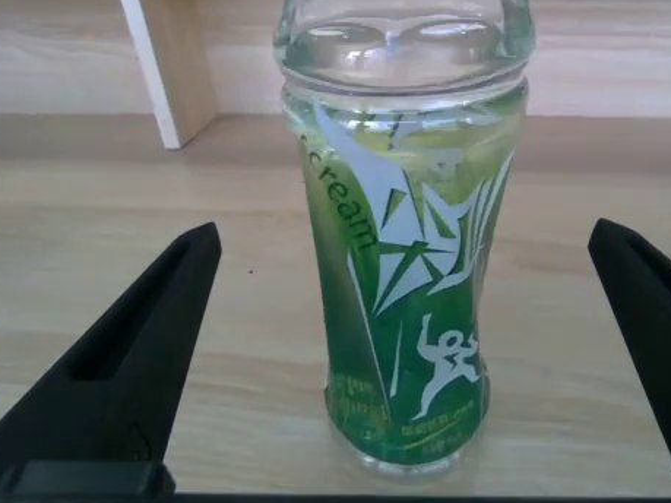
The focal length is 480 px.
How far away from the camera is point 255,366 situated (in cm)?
26.1

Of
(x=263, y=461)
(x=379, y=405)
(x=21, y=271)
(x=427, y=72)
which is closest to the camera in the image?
(x=427, y=72)

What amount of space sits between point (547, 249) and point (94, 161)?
1.481 feet

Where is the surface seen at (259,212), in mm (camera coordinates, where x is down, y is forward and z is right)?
(-31, 395, -61)

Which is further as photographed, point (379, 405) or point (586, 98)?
point (586, 98)

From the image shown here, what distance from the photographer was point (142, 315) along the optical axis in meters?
0.094

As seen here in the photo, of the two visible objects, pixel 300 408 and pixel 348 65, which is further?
pixel 300 408

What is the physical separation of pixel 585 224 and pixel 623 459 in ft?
0.625

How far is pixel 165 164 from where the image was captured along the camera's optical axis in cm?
49.1

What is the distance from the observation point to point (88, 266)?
356mm

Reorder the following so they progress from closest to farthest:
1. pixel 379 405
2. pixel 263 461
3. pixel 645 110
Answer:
1. pixel 379 405
2. pixel 263 461
3. pixel 645 110

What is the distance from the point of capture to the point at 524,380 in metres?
0.232

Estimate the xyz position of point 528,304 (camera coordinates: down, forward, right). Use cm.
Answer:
(3.2, 27.5, 11.5)

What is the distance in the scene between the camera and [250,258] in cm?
34.4

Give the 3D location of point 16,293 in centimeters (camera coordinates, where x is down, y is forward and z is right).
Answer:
(2.8, 33.9, -21.4)

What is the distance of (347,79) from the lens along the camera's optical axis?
3.91 inches

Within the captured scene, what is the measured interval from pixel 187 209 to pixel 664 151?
43.0 centimetres

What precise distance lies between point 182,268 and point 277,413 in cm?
15.1

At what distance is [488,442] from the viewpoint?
207 mm

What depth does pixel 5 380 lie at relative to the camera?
274mm

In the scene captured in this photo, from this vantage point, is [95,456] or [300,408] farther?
[300,408]

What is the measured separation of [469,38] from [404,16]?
0.045 feet

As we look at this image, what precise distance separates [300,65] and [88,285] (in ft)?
0.942
